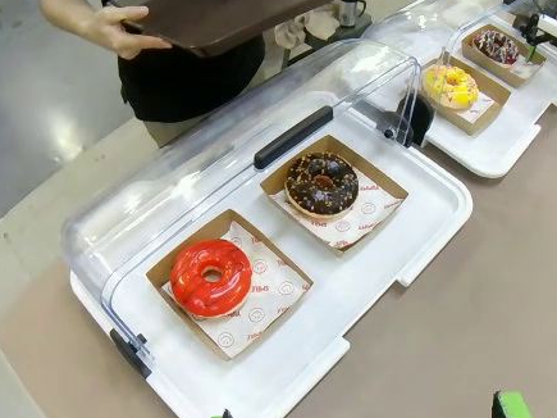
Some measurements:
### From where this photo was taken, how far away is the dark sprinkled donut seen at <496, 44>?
76.3 centimeters

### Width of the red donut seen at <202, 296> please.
8.9 centimeters

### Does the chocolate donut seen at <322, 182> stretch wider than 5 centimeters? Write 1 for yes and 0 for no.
1

